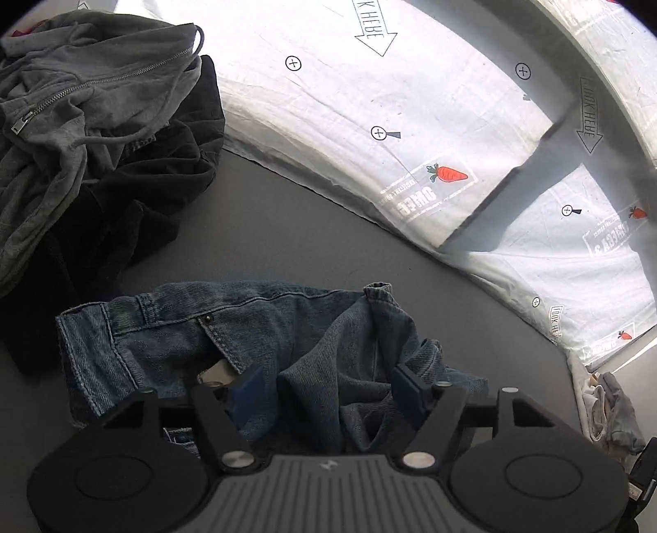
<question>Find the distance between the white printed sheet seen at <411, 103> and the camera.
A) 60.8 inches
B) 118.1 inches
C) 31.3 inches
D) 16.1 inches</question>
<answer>D</answer>
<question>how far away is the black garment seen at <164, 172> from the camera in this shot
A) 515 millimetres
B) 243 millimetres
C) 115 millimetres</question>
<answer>B</answer>
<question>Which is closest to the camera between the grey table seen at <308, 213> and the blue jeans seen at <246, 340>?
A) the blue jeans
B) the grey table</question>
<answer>A</answer>
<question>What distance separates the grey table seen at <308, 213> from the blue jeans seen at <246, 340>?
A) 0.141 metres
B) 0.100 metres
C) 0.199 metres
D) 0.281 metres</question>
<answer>D</answer>
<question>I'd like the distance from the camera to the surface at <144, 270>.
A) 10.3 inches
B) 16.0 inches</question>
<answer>A</answer>
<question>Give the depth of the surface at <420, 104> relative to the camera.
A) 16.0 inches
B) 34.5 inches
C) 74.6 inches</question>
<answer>A</answer>
